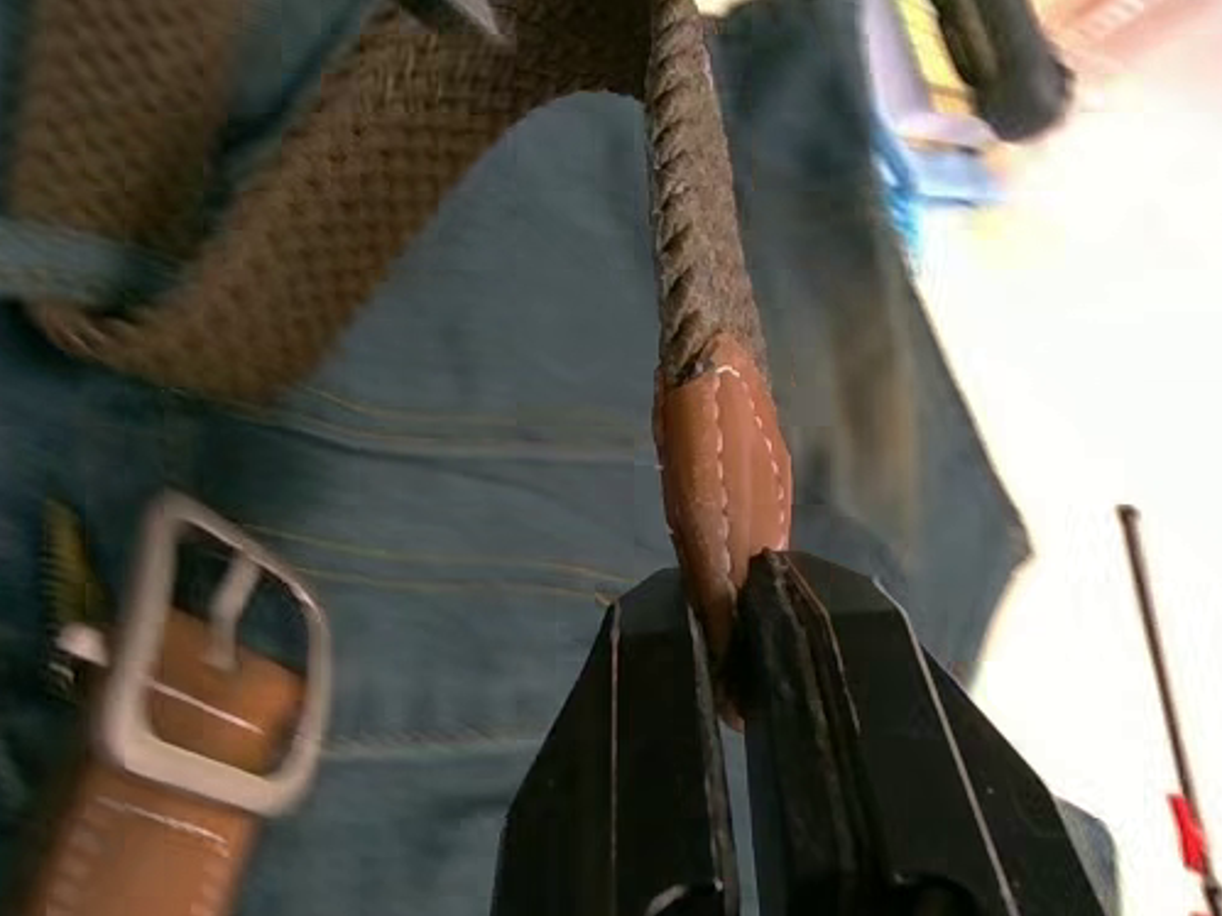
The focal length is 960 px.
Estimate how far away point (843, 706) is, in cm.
6.9
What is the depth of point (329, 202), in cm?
15.2
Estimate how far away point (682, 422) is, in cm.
9.0
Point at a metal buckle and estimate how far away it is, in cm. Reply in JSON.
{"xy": [126, 740], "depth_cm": 14.4}
